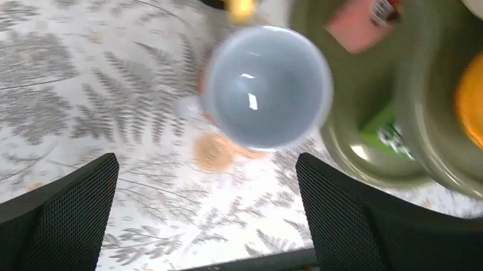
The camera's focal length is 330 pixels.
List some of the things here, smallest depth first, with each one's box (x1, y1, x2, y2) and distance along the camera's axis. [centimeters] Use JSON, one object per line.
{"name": "green candy wrapper", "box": [361, 104, 414, 160], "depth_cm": 30.5}
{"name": "light blue cup", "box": [175, 26, 334, 152], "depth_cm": 30.5}
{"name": "round woven coaster", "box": [194, 133, 235, 173], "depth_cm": 32.8}

